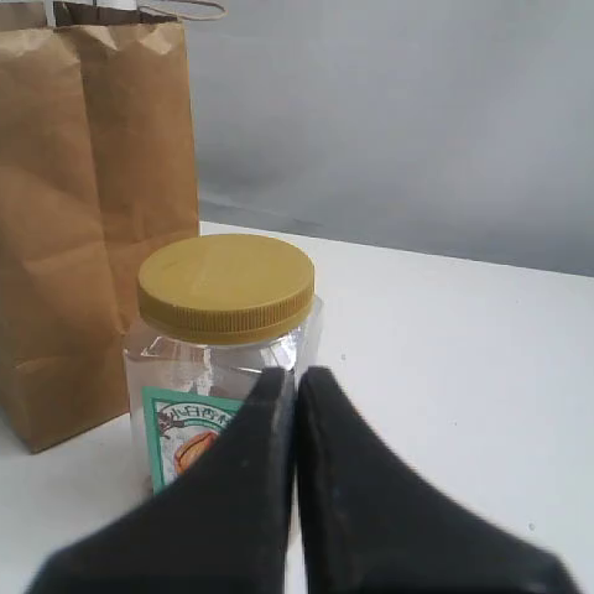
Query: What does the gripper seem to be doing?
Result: It may be getting ready to pick up the jar, perhaps to put it in the paper bag.
Query: Tell me the sideways distance I'd have to cover to line up with the jar at (224, 324). Use a full sentence.
Result: The lateral offset of the jar at (224, 324) from the gripper fingertips is 29 millimeters to the left.
Query: What forward advance puts the fingertips level with the bag at (46, 197)? Use a full sentence.
Result: Counting only the direction the gripper points, the bag at (46, 197) is ahead of the jaw tips by 259 millimeters.
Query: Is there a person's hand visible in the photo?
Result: No, there isn't.
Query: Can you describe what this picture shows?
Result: A clear plastic jar with a gold-colored lid stands on a white surface beside a brown paper bag, with dark gripper fingers in the foreground.
Query: what's the forward distance to the jar at (224, 324) from the fingertips along the gripper's pointing direction
Use a full sentence.
Result: In the pointing direction, the distance still to close between the jaws and the jar at (224, 324) is 162 millimeters.
